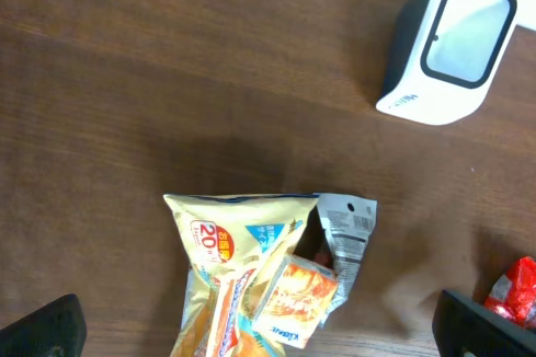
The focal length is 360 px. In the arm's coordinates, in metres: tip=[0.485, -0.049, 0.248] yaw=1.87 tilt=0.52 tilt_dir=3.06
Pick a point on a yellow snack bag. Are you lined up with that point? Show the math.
Yellow snack bag: pixel (240, 230)
Spot straight below the gripper: (210, 235)
Offset right in the picture ≈ 0.024 m
Offset up in the picture ≈ 0.004 m
Picture right, in the arm's axes = (cos(yaw), sin(yaw)) = (cos(1.87), sin(1.87)) = (-0.295, 0.956)
Picture up, in the arm's axes = (-sin(yaw), cos(yaw)) = (-0.956, -0.295)
Move = offset right × picture right + offset up × picture up = 0.024 × (-0.295, 0.956) + 0.004 × (-0.956, -0.295) = (-0.011, 0.022) m
Goal = tip + move = (0.485, -0.049) + (-0.011, 0.022) = (0.474, -0.027) m
Distance to move = √((-0.011)² + 0.022²) = 0.025 m
Lined up (within 0.02 m)? 0.025 ≥ 0.02, so no
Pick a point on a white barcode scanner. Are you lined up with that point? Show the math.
White barcode scanner: pixel (454, 26)
Spot straight below the gripper: (210, 235)
Offset right in the picture ≈ 0.214 m
Offset up in the picture ≈ 0.184 m
Picture right, in the arm's axes = (cos(yaw), sin(yaw)) = (cos(1.87), sin(1.87)) = (-0.295, 0.956)
Picture up, in the arm's axes = (-sin(yaw), cos(yaw)) = (-0.956, -0.295)
Move = offset right × picture right + offset up × picture up = 0.214 × (-0.295, 0.956) + 0.184 × (-0.956, -0.295) = (-0.239, 0.150) m
Goal = tip + move = (0.485, -0.049) + (-0.239, 0.150) = (0.246, 0.101) m
Distance to move = √((-0.239)² + 0.150²) = 0.282 m
Lined up (within 0.02 m)? 0.282 ≥ 0.02, so no
